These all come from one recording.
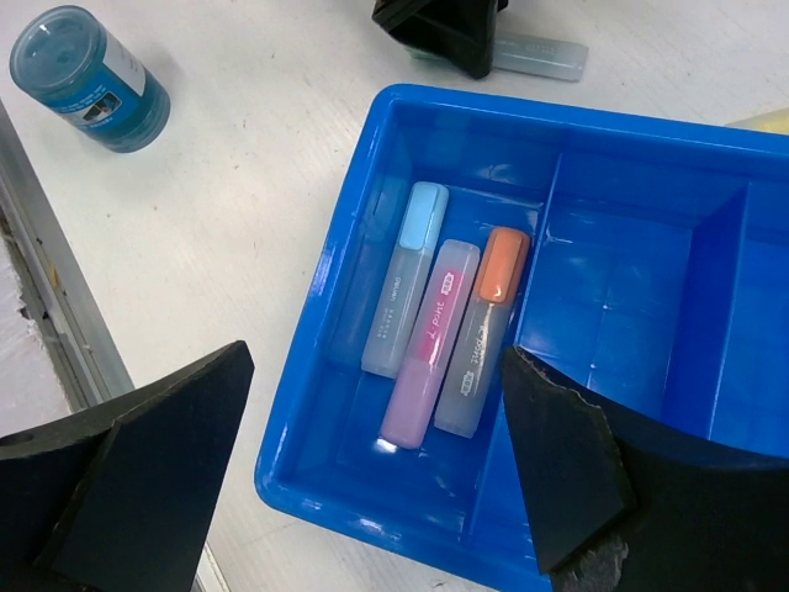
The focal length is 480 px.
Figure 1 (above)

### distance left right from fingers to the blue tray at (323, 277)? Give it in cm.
left 2.6 centimeters

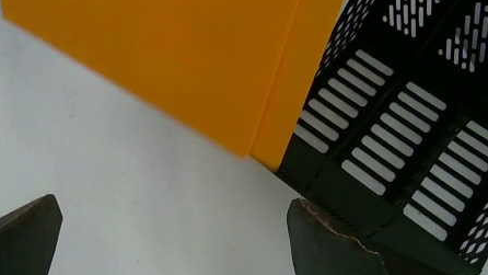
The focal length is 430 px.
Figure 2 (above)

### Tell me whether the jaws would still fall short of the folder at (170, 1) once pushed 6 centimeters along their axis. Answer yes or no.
yes

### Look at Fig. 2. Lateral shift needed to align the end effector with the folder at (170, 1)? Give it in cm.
left 0.4 centimeters

